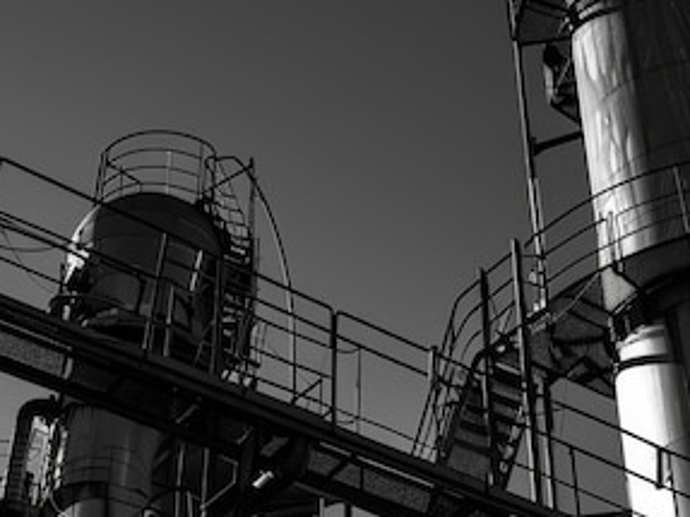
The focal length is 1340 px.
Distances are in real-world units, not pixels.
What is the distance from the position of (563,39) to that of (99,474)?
10.2m

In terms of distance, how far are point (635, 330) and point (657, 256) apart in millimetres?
1000

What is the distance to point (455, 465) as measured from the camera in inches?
649

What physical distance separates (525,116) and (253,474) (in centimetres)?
1141

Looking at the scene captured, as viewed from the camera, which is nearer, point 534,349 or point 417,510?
point 417,510

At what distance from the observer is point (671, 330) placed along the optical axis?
16412 mm

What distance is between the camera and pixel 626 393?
16635mm

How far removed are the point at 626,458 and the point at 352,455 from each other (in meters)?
6.29

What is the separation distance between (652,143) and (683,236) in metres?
1.78

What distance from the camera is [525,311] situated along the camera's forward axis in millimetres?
17832

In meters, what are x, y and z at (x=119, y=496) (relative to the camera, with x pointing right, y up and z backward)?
(-2.78, -2.94, -16.62)

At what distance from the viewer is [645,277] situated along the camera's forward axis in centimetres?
1677

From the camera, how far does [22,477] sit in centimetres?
2083

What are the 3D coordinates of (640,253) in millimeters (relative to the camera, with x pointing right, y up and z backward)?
(3748, 64, -16770)

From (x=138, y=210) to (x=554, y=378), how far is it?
6.37 metres

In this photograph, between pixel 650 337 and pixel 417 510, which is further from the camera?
pixel 650 337

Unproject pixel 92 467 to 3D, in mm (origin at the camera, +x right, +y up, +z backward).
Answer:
(-3123, -2599, -16753)

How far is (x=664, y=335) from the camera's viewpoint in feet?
54.0

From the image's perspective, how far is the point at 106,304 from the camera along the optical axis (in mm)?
17027

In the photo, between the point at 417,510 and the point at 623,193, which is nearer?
the point at 417,510

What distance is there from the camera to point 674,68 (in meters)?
18.3
